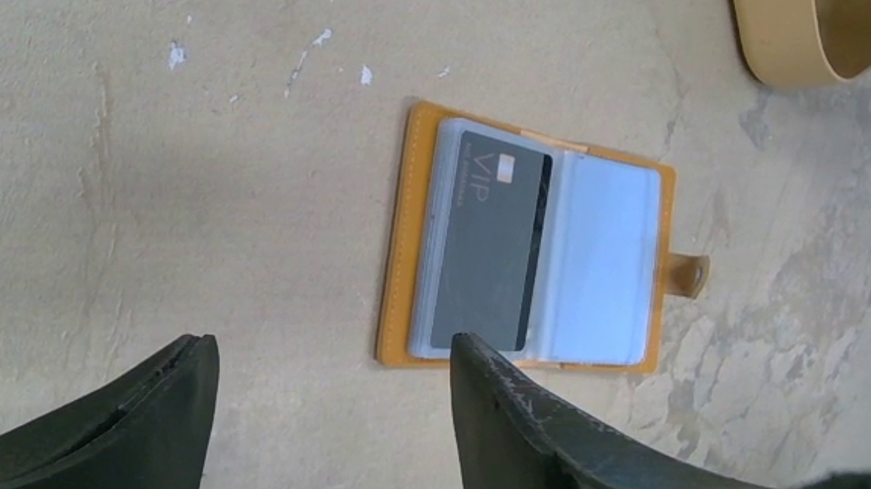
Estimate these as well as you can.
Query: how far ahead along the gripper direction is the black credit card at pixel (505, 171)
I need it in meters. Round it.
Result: The black credit card at pixel (505, 171): 0.12 m.
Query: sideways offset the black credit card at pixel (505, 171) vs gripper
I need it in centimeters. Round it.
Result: 6 cm to the right, approximately.
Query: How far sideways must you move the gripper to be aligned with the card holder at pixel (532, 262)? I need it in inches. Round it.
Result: Best guess: 3 in to the right.
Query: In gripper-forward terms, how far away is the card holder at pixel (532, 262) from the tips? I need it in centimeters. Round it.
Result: That'd be 10 cm.
